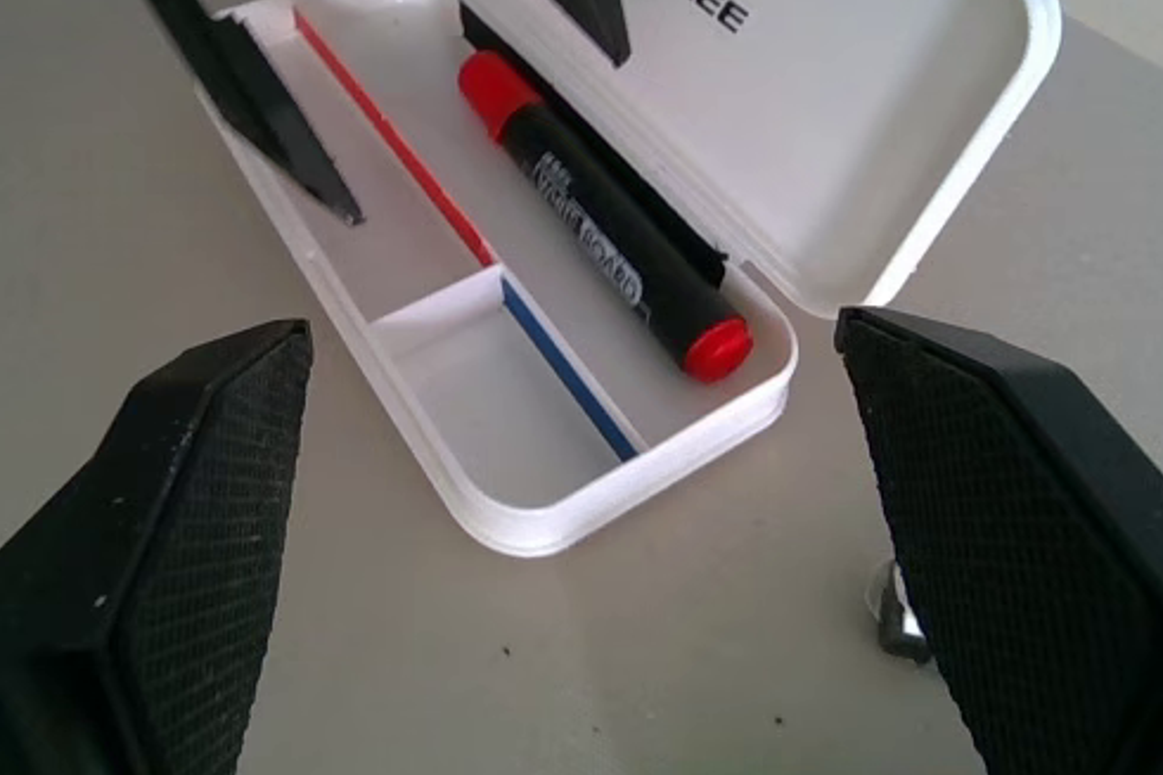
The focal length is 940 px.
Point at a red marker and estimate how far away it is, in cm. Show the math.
Position in the image: (666, 292)
Edges: (575, 239), (626, 193)
Size in pixels = √((626 − 575)² + (239 − 193)²) = 69 px
Real size ≈ 1.8 cm
Distance = focal length × real size ÷ size in pixels = 940 × 1.8 ÷ 69 = 24.5 cm
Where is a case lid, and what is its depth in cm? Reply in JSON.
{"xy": [844, 43], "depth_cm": 19.8}
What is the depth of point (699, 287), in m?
0.22
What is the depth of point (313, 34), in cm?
30.6
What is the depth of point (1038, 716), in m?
0.07
